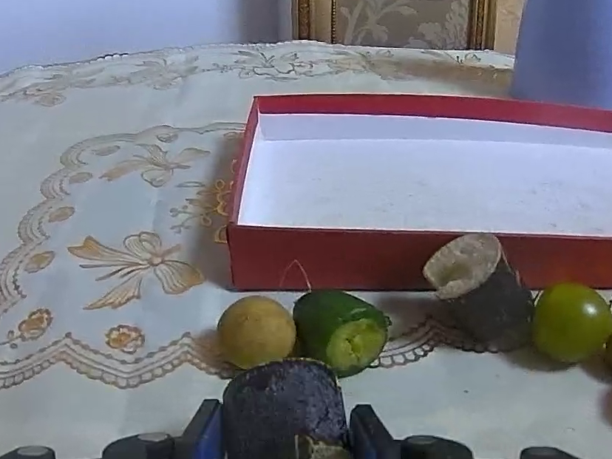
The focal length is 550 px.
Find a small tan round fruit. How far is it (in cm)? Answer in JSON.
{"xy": [254, 331], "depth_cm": 20.2}
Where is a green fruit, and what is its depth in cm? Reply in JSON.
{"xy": [570, 321], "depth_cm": 19.9}
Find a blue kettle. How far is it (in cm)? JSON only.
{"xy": [591, 24], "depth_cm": 40.9}
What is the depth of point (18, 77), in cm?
61.6
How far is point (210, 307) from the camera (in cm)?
24.6
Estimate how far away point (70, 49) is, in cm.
88.2
